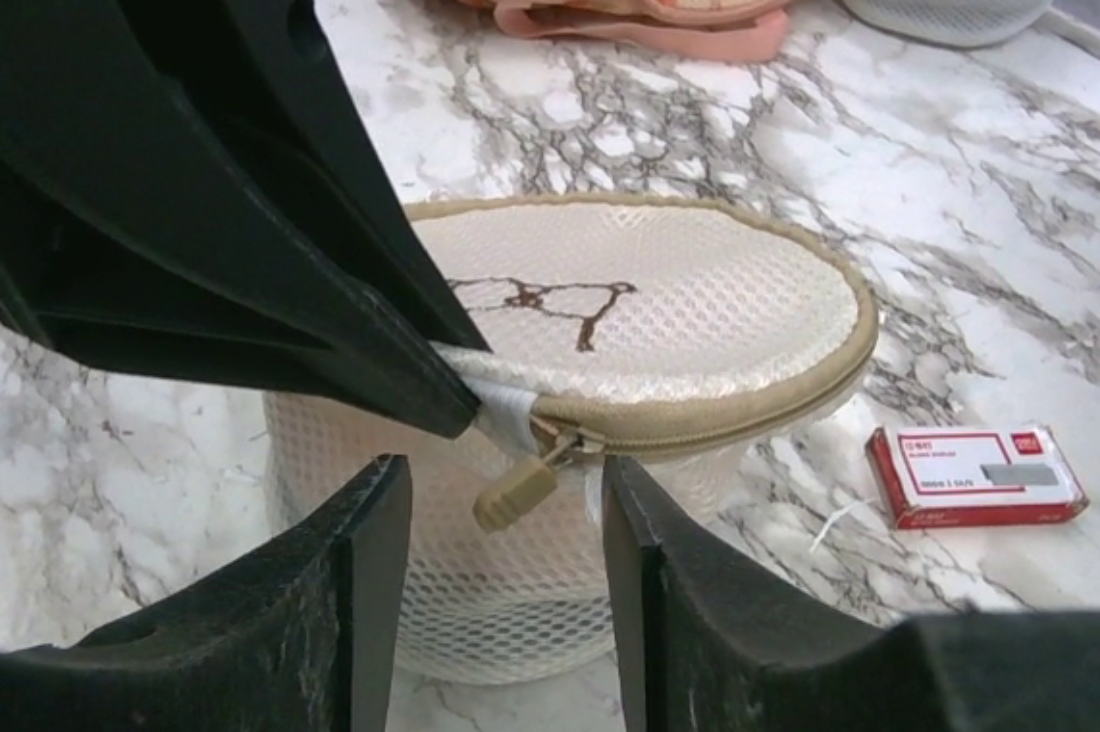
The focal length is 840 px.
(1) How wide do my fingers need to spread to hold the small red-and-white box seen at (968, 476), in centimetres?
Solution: 3.8 centimetres
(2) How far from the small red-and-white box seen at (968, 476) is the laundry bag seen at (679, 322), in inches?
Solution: 6.9 inches
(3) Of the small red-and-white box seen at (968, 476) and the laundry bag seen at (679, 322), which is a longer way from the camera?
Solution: the small red-and-white box
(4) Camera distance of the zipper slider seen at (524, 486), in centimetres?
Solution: 15.6 centimetres
